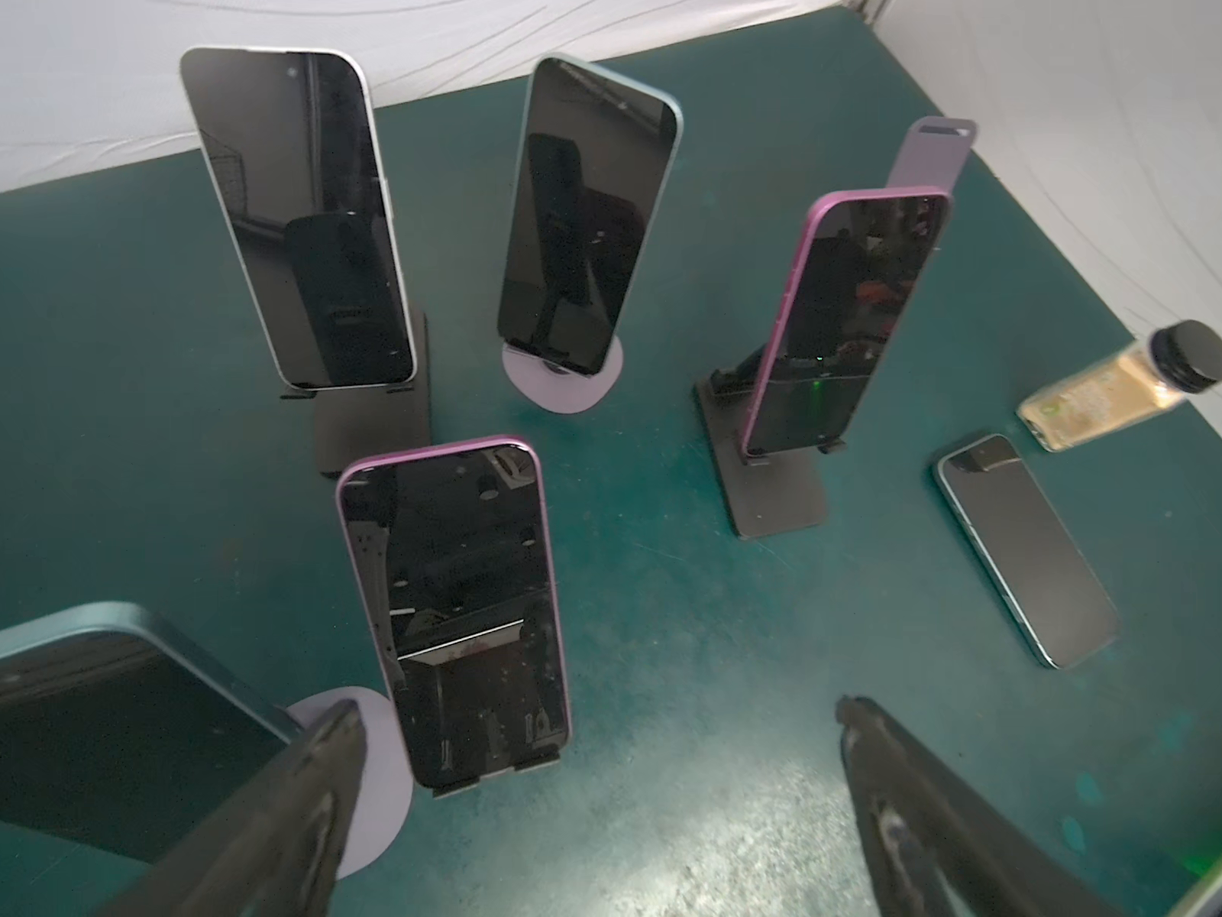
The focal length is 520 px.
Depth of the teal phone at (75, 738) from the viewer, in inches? The z-distance from the camera to the teal phone at (75, 738) is 5.5 inches.
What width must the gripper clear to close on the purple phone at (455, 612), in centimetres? The physical width of the purple phone at (455, 612) comes out to 7.1 centimetres.
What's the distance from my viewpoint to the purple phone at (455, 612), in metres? The purple phone at (455, 612) lies at roughly 0.202 metres from the camera.
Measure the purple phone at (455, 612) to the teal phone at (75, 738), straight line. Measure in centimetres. The distance separating the purple phone at (455, 612) and the teal phone at (75, 738) is roughly 10.7 centimetres.
